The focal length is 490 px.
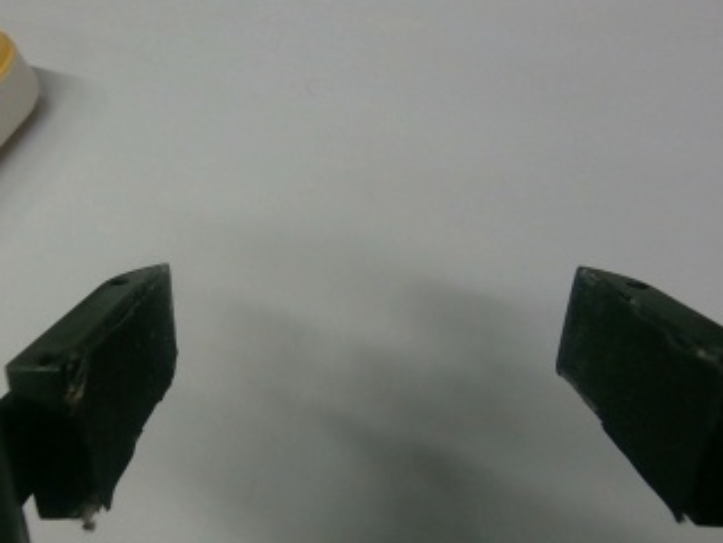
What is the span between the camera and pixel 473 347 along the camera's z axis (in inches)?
6.43

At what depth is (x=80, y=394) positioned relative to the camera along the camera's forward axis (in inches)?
2.43

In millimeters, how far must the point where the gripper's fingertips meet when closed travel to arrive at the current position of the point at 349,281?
62

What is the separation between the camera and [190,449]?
5.76 inches

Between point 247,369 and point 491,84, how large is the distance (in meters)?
0.16

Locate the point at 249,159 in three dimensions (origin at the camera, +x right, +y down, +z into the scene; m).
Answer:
(-0.047, -0.047, 0.202)

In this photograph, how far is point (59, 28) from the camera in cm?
24.7

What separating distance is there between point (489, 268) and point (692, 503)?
111mm

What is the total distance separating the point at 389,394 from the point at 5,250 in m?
0.16

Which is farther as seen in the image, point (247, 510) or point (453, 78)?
point (453, 78)

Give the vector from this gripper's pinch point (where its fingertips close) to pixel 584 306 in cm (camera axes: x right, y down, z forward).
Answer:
(4.1, 0.0, -2.1)

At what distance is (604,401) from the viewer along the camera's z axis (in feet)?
0.29

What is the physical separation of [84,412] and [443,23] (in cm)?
24.2

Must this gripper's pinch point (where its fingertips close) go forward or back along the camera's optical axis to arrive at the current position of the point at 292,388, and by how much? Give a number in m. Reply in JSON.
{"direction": "forward", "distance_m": 0.043}

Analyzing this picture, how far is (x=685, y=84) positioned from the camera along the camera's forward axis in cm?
22.2

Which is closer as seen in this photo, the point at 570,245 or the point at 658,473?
the point at 658,473

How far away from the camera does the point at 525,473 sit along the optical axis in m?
0.14

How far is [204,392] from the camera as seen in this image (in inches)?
6.09

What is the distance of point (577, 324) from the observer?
3.71 inches

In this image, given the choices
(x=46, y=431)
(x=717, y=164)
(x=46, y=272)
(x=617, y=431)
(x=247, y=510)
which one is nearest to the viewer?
(x=46, y=431)

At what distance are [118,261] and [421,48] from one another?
0.17m

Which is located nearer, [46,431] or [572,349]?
[46,431]

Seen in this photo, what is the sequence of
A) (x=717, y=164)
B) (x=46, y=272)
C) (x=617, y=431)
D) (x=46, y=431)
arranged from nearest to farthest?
(x=46, y=431)
(x=617, y=431)
(x=46, y=272)
(x=717, y=164)

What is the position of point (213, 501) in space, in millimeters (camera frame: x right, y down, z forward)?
(-43, 67, 139)

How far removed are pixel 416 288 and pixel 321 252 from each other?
37 mm

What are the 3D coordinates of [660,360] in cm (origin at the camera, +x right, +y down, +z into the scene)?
(4.4, 1.3, 7.6)

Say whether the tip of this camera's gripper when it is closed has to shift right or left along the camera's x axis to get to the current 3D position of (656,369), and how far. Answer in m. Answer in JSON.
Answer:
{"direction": "right", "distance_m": 0.045}
